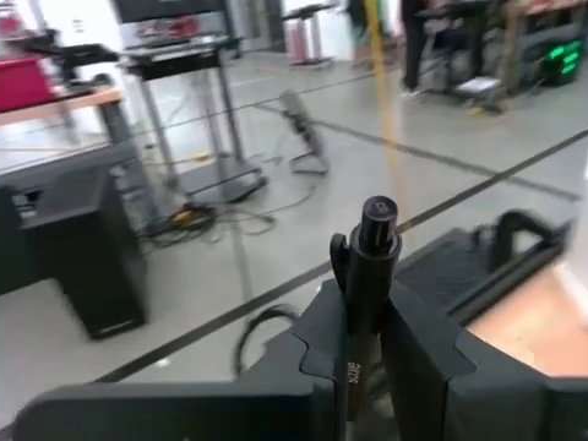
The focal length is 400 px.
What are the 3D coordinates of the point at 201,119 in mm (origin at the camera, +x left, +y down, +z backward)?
(923, -1016, -4070)

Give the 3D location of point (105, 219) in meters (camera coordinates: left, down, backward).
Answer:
(0.705, -0.002, -1.539)

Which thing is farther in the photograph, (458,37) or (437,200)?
(458,37)

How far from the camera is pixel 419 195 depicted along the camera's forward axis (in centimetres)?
241.4

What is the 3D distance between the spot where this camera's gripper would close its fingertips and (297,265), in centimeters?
185.8

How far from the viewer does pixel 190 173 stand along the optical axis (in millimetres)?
2985

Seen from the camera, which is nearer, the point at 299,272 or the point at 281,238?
the point at 299,272

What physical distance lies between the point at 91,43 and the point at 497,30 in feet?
12.59

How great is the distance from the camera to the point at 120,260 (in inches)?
62.41

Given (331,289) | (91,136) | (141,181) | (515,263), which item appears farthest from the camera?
(91,136)

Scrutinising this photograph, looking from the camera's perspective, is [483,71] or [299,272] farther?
[483,71]

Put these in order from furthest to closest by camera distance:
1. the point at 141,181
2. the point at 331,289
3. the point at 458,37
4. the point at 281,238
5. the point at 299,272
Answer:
the point at 458,37, the point at 141,181, the point at 281,238, the point at 299,272, the point at 331,289

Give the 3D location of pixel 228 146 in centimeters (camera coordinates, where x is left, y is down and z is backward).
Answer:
(54.2, -61.9, -337.2)

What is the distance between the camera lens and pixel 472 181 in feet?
8.12

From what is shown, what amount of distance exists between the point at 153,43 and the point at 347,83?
3362mm

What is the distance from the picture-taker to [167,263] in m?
2.14

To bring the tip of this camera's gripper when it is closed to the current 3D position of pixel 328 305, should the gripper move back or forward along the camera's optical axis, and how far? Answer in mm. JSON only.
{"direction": "back", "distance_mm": 21}

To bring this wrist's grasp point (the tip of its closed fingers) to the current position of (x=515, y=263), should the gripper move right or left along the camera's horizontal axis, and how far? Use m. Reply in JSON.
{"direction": "right", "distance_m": 0.218}

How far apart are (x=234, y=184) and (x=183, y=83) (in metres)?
1.59

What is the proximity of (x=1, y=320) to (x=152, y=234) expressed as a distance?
2.660 ft

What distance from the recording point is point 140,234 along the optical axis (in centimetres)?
238.9

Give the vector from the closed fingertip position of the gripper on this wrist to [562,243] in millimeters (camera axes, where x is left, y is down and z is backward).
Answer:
(-280, 5, -307)

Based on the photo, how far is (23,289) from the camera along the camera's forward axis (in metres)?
2.11

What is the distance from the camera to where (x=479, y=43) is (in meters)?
3.88

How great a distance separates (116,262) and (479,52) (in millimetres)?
3969

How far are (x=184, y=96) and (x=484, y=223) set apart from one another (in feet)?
9.91

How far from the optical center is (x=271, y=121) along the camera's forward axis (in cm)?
424.2
